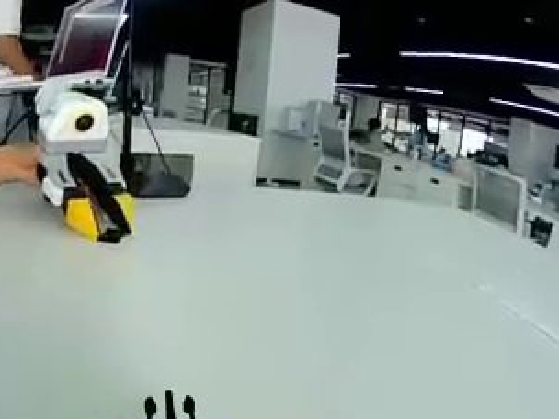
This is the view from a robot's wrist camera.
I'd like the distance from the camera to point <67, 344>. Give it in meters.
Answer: About 0.185m
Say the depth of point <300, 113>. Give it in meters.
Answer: About 4.870m
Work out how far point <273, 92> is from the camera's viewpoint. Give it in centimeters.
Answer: About 503.7cm
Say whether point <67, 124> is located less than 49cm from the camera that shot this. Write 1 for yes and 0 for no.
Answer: 1
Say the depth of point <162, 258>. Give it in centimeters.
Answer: About 33.6cm
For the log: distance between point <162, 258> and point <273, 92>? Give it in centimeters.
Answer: About 496.4cm
